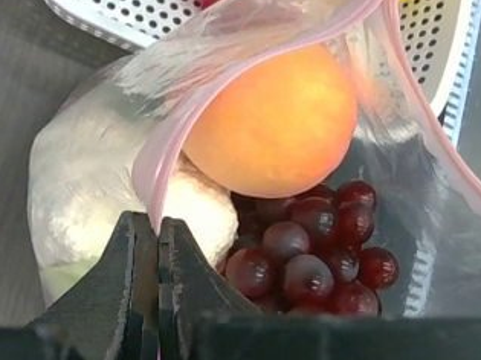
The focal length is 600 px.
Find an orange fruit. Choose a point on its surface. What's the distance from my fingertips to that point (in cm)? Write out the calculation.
Where the fingertips would meet: pixel (155, 229), depth ~ 14.9 cm
Orange fruit: pixel (275, 133), depth ~ 23.3 cm
Forward = object depth - fingertip depth = 23.3 - 14.9 = 8.4 cm
Right of the fingertips ~ 4.5 cm
Down from the fingertips ~ -2.7 cm
Distance = sqrt(forward**2 + right**2 + down**2) = sqrt(8.4**2 + 4.5**2 + (-2.7)**2) = 9.9 cm
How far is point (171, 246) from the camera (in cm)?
12.2
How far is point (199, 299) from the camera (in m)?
0.092
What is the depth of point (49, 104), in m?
0.445
